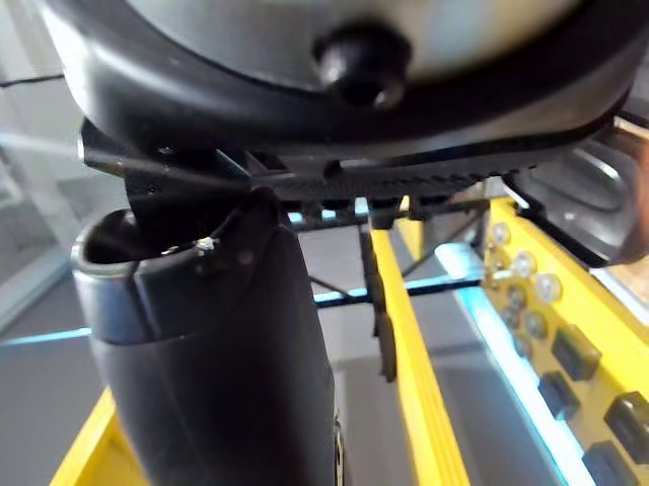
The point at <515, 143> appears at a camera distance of 65 millimeters.
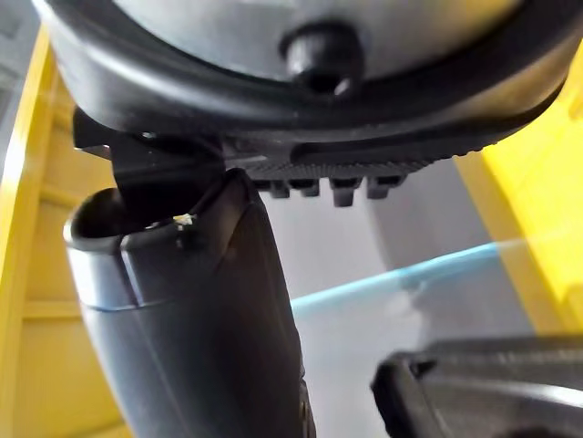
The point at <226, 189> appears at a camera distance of 65 millimeters.
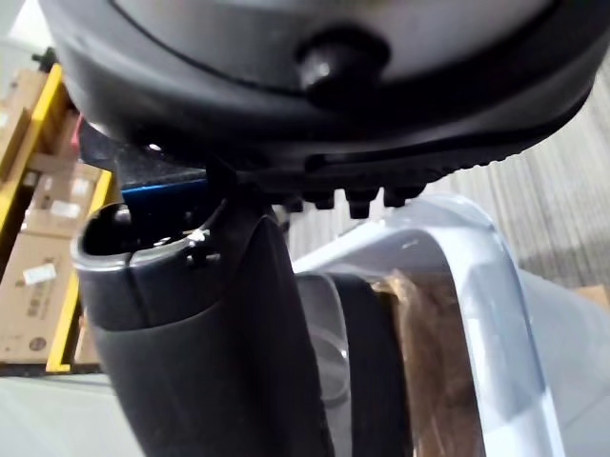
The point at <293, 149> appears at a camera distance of 60 millimeters.
